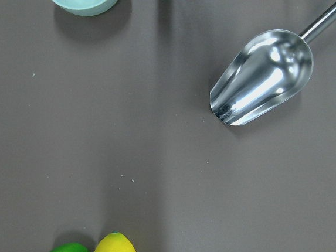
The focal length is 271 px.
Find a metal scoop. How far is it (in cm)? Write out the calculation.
Pixel: (263, 79)
Edge pixels: (260, 34), (295, 94)
Size in pixels = sqrt((295 - 260)^2 + (94 - 34)^2) = 69 px
Actual size ≈ 9.7 cm
Depth = focal length * actual size / size in pixels = 271 * 9.7 / 69 = 38.1 cm
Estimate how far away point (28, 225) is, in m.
0.443
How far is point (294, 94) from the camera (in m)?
0.377
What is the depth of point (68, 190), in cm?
43.9
